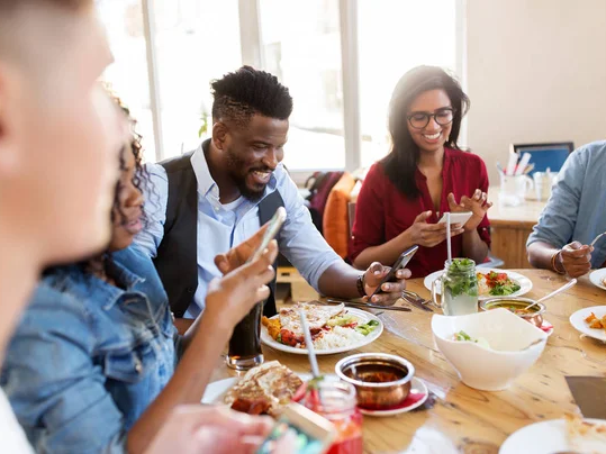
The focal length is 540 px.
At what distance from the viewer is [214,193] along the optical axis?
72.2 inches

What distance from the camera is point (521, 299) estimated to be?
1.49 metres

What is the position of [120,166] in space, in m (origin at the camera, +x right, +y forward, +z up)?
(-0.32, 0.94, 0.10)

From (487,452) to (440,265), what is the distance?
1.44m

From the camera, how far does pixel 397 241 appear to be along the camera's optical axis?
6.91ft

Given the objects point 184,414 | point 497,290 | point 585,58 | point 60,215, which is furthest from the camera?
point 585,58

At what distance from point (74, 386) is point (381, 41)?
3837mm

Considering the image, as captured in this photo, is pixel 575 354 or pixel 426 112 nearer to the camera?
pixel 575 354

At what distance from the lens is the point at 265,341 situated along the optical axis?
1.35 meters

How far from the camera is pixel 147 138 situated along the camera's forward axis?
486 centimetres

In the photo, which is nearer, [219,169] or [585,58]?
[219,169]

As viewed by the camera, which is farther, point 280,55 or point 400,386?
point 280,55

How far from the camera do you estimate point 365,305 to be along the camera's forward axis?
1620 millimetres

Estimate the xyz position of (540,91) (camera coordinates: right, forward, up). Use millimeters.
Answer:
(1570, 3559, 897)

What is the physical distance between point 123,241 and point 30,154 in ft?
1.81

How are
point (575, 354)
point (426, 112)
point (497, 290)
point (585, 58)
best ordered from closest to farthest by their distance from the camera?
point (575, 354), point (497, 290), point (426, 112), point (585, 58)

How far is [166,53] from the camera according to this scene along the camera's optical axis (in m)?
4.71

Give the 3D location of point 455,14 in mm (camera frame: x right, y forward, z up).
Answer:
(1093, 3845, 1523)

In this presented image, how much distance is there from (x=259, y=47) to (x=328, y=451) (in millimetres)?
4023

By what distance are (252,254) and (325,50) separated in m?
3.46

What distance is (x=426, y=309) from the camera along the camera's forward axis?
156cm

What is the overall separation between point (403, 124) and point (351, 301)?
1.00 meters

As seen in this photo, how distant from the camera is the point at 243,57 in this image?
4.43 metres
